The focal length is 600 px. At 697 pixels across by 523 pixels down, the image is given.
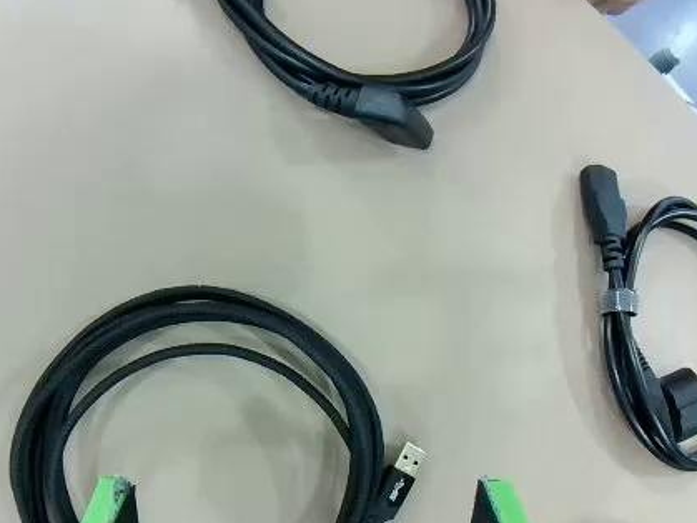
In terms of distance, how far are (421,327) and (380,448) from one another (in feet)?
0.20

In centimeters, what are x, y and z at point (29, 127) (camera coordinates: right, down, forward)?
(-14.2, -6.4, 24.1)

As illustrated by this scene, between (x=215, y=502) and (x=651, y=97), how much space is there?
34.3 centimetres

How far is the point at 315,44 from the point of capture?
28.6cm

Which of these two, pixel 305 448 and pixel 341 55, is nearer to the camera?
pixel 305 448

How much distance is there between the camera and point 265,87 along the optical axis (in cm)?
27.4

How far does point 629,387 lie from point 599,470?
45 millimetres

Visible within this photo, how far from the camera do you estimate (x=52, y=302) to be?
229mm

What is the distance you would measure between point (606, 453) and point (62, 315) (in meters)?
0.27

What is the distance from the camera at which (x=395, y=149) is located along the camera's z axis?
28.4 centimetres

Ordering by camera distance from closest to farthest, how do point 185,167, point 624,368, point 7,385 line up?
point 7,385 < point 185,167 < point 624,368

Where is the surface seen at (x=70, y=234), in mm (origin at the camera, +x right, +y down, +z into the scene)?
(-117, -14, 237)

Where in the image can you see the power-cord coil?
(355, 7)

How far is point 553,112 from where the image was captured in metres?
0.32

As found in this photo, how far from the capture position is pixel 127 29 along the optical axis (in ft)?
0.86

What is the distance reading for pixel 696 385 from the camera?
0.27 metres

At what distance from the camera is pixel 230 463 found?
0.767 ft

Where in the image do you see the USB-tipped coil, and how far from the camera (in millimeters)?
[202,473], 230 millimeters

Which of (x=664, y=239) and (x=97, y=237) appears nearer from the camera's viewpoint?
(x=97, y=237)

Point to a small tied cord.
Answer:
(674, 333)
